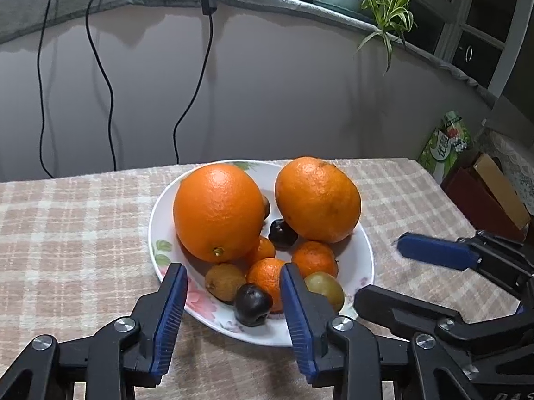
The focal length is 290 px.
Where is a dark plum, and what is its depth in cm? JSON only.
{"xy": [252, 304], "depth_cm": 15.4}
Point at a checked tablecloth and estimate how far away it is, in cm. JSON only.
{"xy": [7, 260], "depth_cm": 17.4}
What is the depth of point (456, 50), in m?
1.355
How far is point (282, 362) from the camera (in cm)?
16.8
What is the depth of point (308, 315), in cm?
8.3
